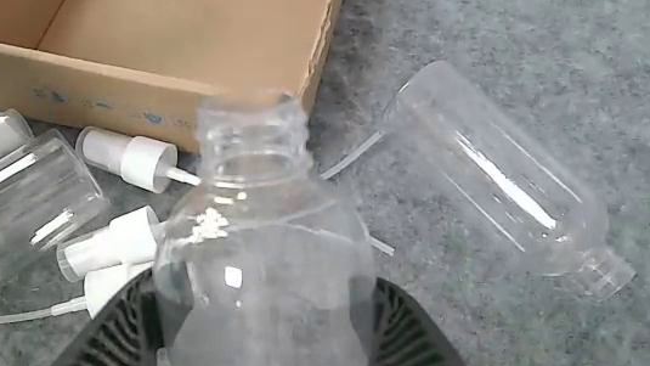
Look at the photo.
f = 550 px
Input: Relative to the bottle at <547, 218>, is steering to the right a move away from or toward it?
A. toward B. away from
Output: A
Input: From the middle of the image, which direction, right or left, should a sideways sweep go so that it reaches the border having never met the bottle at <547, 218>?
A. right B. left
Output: B
